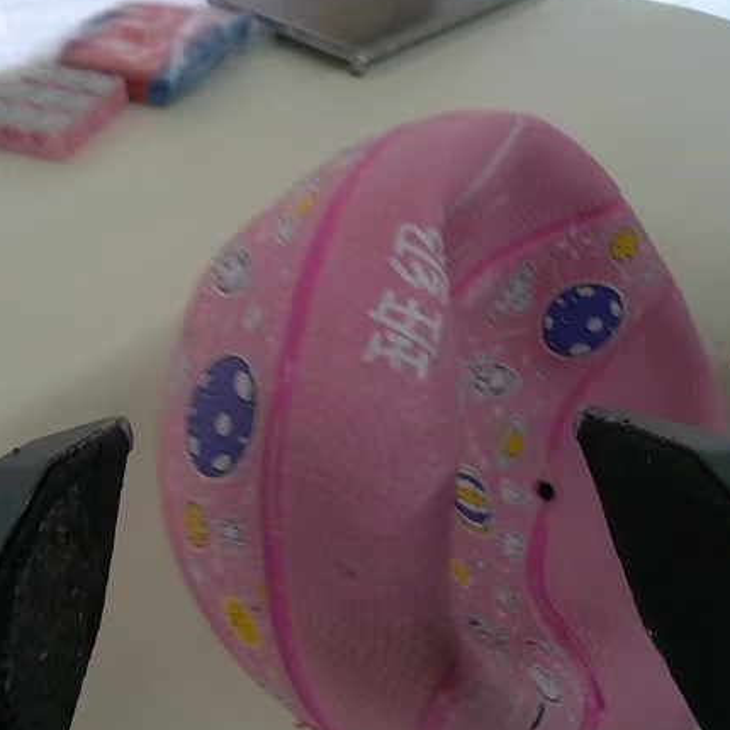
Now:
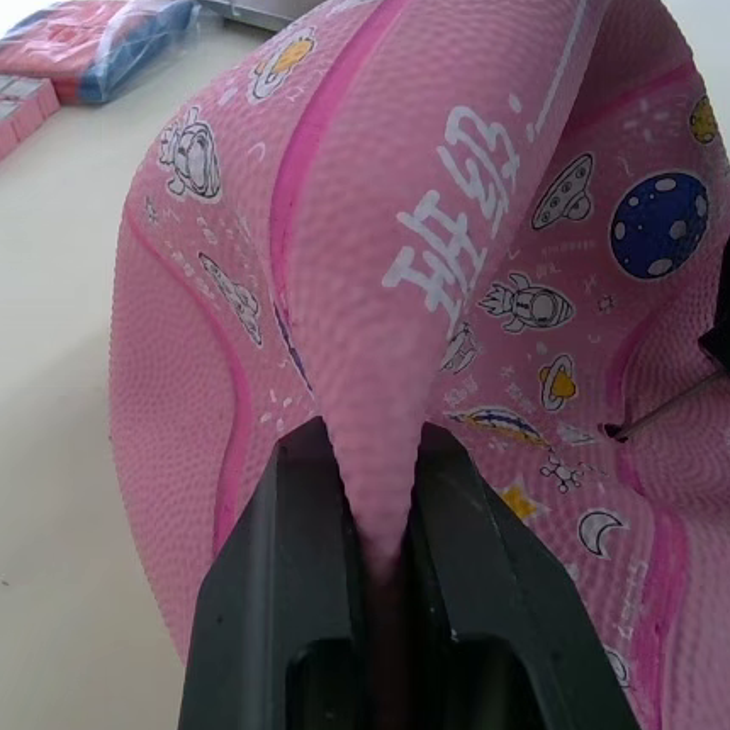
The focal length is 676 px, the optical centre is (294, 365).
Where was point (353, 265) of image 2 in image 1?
moved
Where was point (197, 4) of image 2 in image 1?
[255, 19]
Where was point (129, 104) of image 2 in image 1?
[193, 108]
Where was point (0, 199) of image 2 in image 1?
[78, 185]
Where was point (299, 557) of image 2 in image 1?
on the gripper
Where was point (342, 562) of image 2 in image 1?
on the gripper
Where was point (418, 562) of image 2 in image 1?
on the gripper
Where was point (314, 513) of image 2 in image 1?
on the gripper
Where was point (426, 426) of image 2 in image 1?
on the gripper
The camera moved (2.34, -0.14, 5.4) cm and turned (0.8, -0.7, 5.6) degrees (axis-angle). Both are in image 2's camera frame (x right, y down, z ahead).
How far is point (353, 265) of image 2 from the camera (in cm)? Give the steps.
Same point in image 1: it moved, so can't triangulate
Depth: about 7.4 cm
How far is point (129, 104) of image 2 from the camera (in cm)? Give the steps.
Same point in image 1: (193, 108)
Lens distortion: small
Corrected for the turn = (193, 108) rotated by (-0.8, 0.7, -5.6) degrees = (178, 130)
Disparity in x = 178 - 129 = 49 px
Pixels from centre = 178 - 294 = -116 px
Depth = (focal length * move right - pixels from centre * move ahead) / disparity = (676 * 2.34 - (-116) * 5.4) / 49 = (1581.84 - (-626.4)) / 49 = 2208.24 / 49 = 45.1 cm
